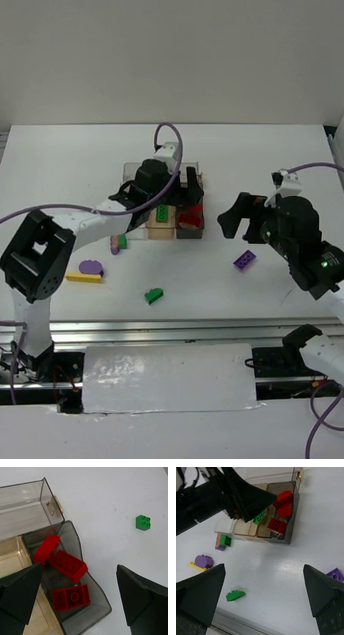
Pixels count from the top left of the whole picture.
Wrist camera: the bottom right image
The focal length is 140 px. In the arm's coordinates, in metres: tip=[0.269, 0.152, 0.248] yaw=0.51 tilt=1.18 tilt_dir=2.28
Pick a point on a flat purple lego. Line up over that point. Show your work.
Flat purple lego: pixel (336, 574)
Where the gripper would land: (307, 579)
Offset right in the picture ≈ 0.068 m
Offset up in the picture ≈ 0.007 m
Picture right, in the arm's axes = (cos(yaw), sin(yaw)) = (cos(0.51), sin(0.51)) = (0.873, 0.488)
Picture up, in the arm's axes = (-sin(yaw), cos(yaw)) = (-0.488, 0.873)
Move = offset right × picture right + offset up × picture up = 0.068 × (0.873, 0.488) + 0.007 × (-0.488, 0.873) = (0.056, 0.039) m
Target = tip + move = (0.269, 0.152) + (0.056, 0.039) = (0.325, 0.191) m
Length of the move = √(0.056² + 0.039²) = 0.068 m
Lined up to begin with (within 0.02 m)? 0.068 ≥ 0.02, so no
